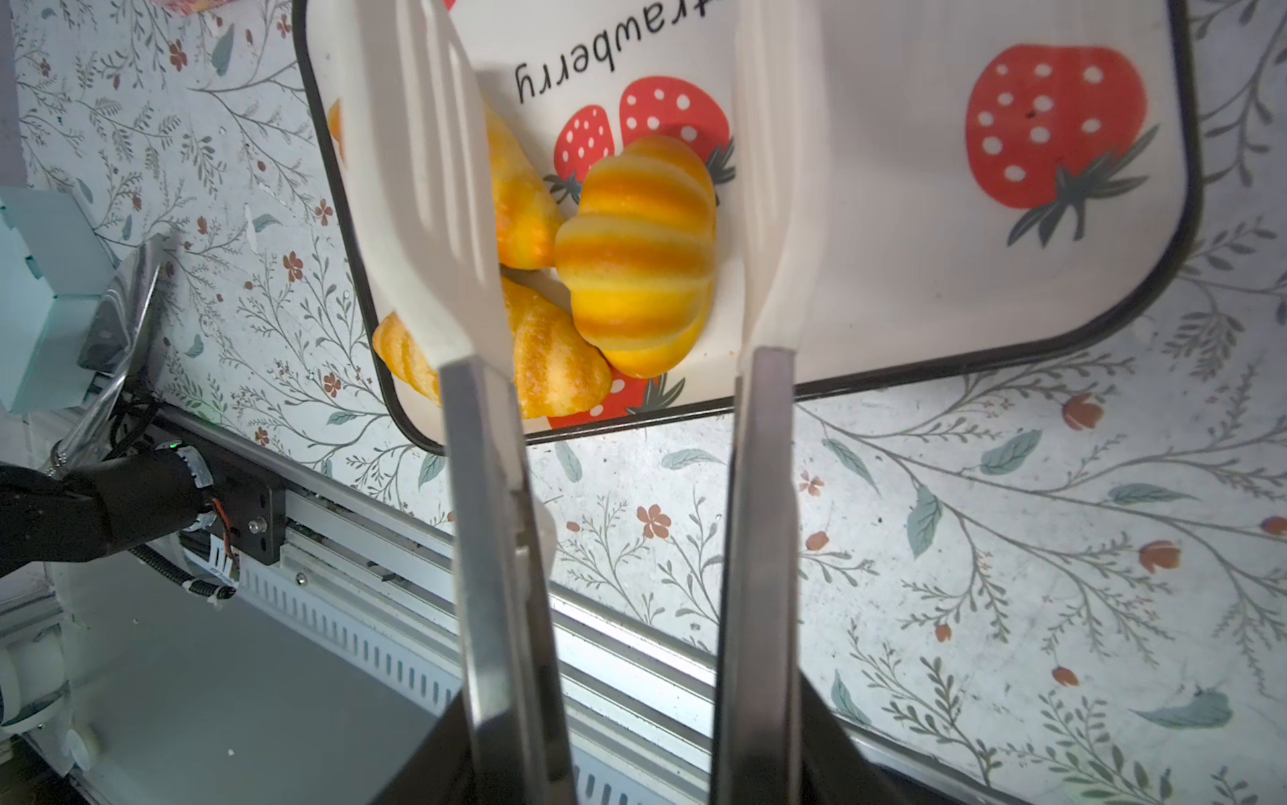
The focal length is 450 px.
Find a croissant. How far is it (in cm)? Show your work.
Position in the image: (637, 241)
Edges: (555, 256), (714, 256)
Apparent span = 714 − 555 = 159 px
Physical span ≈ 6.3 cm
Depth = focal length × physical span ÷ apparent span = 450 × 6.3 ÷ 159 = 17.8 cm
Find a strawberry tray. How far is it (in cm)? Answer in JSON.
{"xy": [1016, 188], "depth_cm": 16.1}
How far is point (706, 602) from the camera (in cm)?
23.2
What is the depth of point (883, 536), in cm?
19.8
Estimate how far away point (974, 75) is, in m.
0.160
